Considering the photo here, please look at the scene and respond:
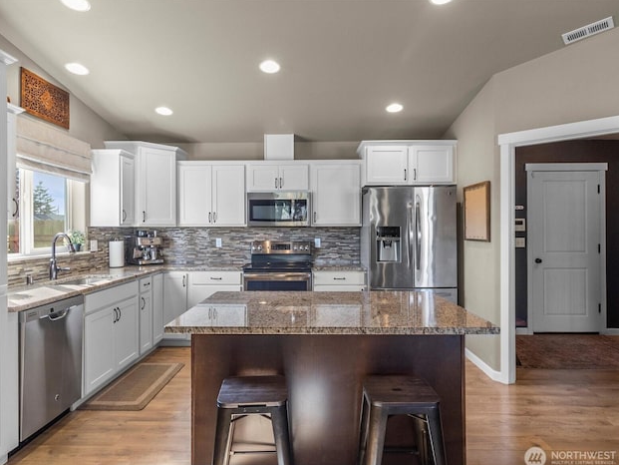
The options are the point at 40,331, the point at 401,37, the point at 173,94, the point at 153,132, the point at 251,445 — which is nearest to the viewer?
the point at 251,445

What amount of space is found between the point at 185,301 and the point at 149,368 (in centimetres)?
81

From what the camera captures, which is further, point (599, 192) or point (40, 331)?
point (599, 192)

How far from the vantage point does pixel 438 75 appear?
3172 millimetres

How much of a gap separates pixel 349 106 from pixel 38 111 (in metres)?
2.76

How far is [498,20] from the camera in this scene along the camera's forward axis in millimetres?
2524

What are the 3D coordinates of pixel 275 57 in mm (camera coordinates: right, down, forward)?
(-279, -1438, 2965)

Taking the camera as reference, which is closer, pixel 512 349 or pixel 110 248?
pixel 512 349

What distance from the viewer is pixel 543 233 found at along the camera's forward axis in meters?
4.57

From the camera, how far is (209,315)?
5.51 feet

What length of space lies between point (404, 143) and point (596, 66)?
168 cm

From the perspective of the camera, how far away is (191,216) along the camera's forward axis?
4171 mm

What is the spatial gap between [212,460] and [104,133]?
3696mm

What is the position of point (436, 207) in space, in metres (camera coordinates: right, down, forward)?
(1.29, -0.26, 3.66)

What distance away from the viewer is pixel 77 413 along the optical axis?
8.26ft

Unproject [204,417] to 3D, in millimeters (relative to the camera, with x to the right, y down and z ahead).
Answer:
(-513, 906, 1756)

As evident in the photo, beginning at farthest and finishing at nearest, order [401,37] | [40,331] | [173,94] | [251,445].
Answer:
1. [173,94]
2. [401,37]
3. [40,331]
4. [251,445]

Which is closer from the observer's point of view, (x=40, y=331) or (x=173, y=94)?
(x=40, y=331)

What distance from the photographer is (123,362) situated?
3107mm

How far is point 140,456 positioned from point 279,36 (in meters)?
2.93

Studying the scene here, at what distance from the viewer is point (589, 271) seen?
14.9ft

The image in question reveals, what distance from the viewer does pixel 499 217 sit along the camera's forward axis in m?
3.08

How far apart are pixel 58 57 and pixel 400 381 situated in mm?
3519
